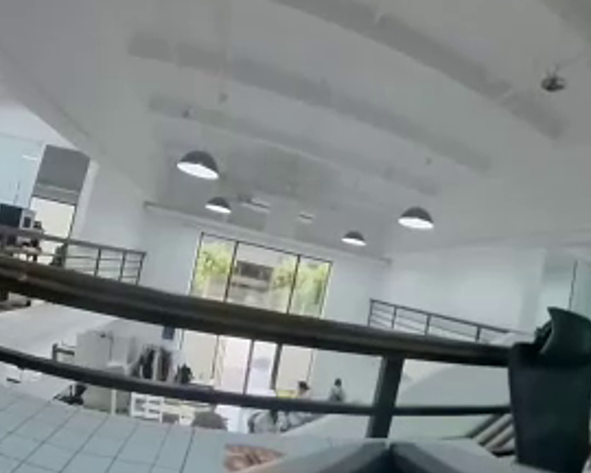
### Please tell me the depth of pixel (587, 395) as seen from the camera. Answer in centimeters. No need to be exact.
I'd estimate 75 cm.

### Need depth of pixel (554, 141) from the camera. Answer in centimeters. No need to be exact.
Around 332 cm.

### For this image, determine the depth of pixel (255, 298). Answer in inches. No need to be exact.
Estimated at 230 in.

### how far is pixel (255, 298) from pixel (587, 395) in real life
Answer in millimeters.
The distance is about 5404 mm.

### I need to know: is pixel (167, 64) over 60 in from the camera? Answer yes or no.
Yes.

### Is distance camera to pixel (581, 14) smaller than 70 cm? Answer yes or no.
No.

